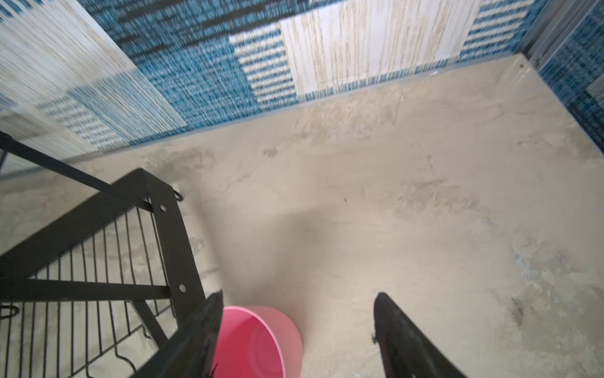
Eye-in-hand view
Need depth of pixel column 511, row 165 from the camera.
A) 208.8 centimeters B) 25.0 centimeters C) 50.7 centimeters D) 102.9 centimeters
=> B) 25.0 centimeters
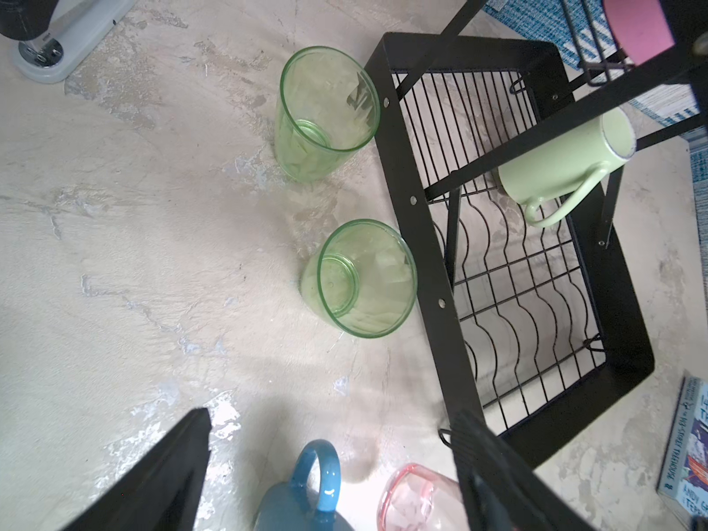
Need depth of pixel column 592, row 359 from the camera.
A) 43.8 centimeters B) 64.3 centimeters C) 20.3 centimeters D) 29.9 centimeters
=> A) 43.8 centimeters
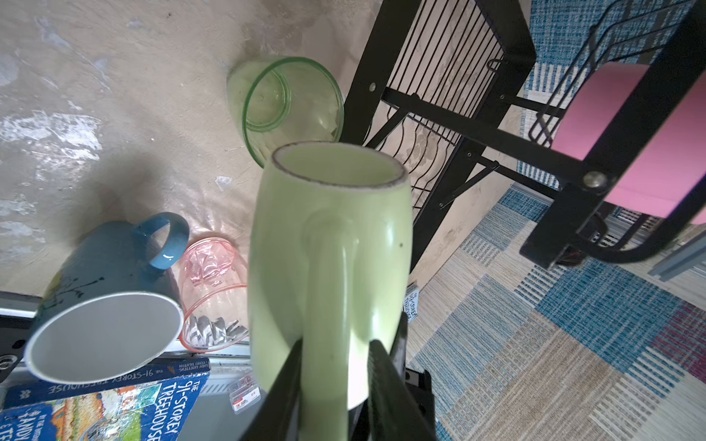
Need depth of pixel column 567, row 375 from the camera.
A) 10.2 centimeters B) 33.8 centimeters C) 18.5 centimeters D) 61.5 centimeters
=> D) 61.5 centimeters
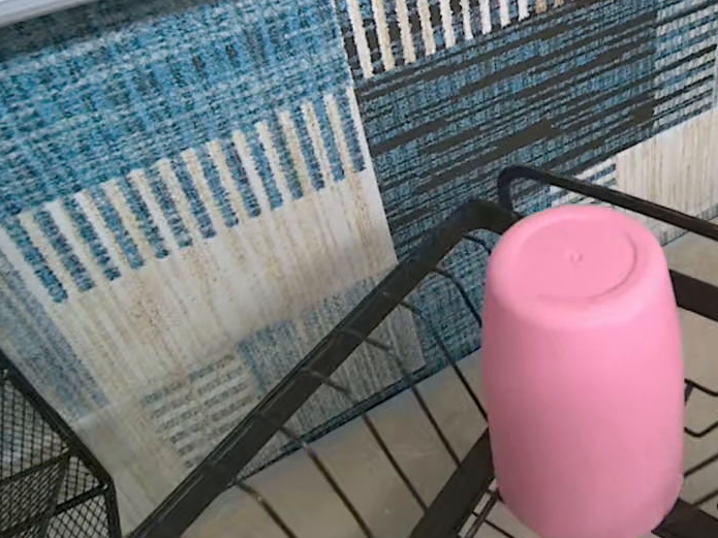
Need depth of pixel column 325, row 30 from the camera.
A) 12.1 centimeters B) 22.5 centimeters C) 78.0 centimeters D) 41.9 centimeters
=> D) 41.9 centimeters
